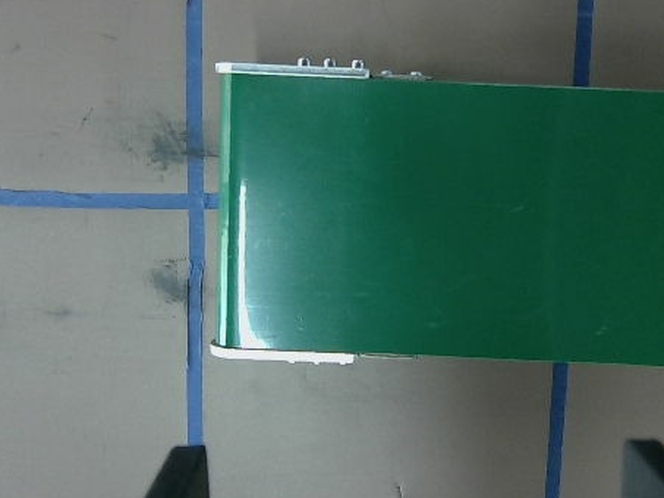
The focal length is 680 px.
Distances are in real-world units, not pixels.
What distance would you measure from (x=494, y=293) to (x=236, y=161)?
0.156 metres

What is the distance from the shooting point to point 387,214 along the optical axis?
364mm

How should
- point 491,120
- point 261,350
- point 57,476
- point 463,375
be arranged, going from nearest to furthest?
point 491,120 < point 261,350 < point 463,375 < point 57,476

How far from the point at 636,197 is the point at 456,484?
0.752 ft

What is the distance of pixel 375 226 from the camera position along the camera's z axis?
0.365 metres

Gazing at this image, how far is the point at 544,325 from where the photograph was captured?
0.368 metres

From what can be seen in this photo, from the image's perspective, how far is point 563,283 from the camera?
0.364 metres

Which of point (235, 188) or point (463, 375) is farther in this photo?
point (463, 375)

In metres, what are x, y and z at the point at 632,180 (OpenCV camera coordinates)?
(0.160, -0.036, 0.354)

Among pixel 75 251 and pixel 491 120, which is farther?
pixel 75 251

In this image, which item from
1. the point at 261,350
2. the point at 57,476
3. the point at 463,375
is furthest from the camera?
the point at 57,476

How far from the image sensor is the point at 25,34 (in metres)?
0.428

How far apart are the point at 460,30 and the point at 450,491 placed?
0.998 ft

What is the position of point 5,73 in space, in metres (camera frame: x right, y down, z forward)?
(-0.207, -0.111, 0.433)

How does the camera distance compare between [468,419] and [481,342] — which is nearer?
[481,342]

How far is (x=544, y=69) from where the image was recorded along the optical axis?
413 mm

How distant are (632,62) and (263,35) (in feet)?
0.759

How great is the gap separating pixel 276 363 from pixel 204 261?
0.271ft

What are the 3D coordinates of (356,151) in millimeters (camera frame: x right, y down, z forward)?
(13, -52, 359)

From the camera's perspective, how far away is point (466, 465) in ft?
1.511

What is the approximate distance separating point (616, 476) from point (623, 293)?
16.2 centimetres

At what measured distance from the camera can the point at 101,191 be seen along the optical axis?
442mm

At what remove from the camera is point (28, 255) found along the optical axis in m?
0.452
